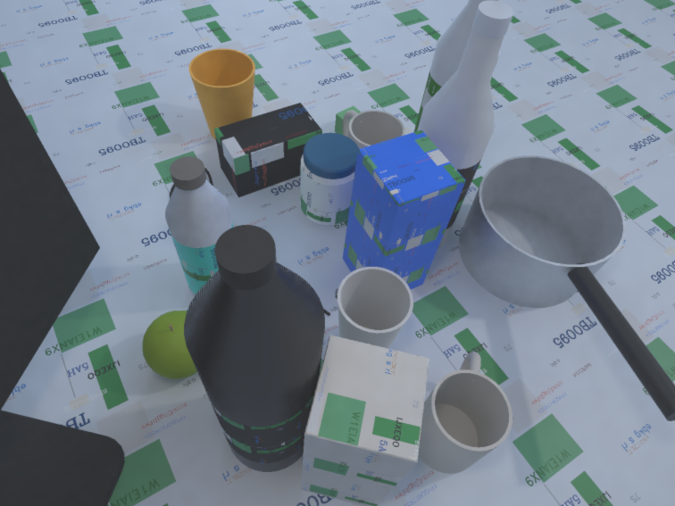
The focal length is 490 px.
larger camera distance the surface at column 2, row 371 or the surface at column 509, row 226 = The surface at column 509, row 226.
nearer the camera, the cup at pixel column 373, row 306 or the box at pixel column 400, row 206 = The box.
the surface at column 404, row 16 observed depth = 97 cm.
camera range to the surface at column 266, row 469 = 46 cm.
nearer of the surface at column 87, row 426 and the surface at column 536, row 234 = The surface at column 87, row 426.
